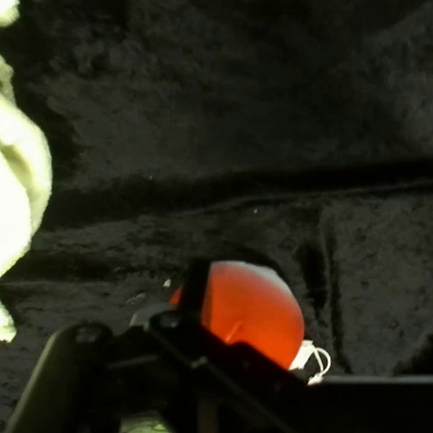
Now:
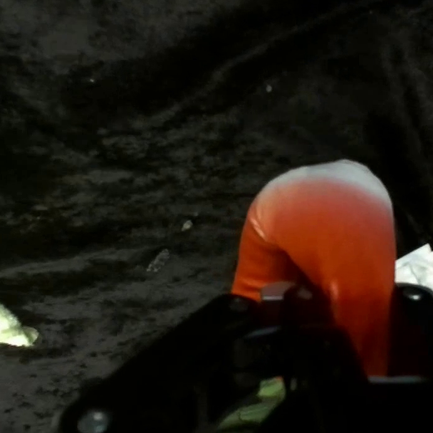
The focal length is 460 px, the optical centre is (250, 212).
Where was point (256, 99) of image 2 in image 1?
[247, 217]
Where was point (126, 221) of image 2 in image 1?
[130, 268]
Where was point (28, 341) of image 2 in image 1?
[11, 338]
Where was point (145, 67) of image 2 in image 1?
[186, 180]
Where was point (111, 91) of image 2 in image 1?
[158, 187]
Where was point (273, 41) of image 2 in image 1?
[268, 189]
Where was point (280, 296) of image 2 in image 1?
on the gripper
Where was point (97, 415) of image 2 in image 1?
on the gripper
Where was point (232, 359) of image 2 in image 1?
on the gripper
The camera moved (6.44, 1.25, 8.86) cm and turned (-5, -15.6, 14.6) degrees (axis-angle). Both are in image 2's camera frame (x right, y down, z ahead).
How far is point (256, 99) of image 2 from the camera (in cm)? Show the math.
Same point in image 1: (247, 217)
Lens distortion: small
With the camera's turn undone = (247, 217) rotated by (5, 15.6, -14.6) degrees = (370, 161)
Shift in x = 370 - 256 = 114 px
Pixels from centre = 370 - 250 = 120 px
Depth = (focal length · move right - pixels from centre · move ahead) / shift = (460 · 6.44 - 120 · 8.86) / 114 = (2962.4 - 1063.2) / 114 = 1899.2 / 114 = 16.7 cm
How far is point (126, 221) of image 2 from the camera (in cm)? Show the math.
Same point in image 1: (130, 268)
Lens distortion: small
With the camera's turn undone = (130, 268) rotated by (5, 15.6, -14.6) degrees = (269, 238)
Shift in x = 269 - 126 = 143 px
Pixels from centre = 269 - 250 = 19 px
Depth = (focal length · move right - pixels from centre · move ahead) / shift = (460 · 6.44 - 19 · 8.86) / 143 = (2962.4 - 168.34) / 143 = 2794.06 / 143 = 19.5 cm
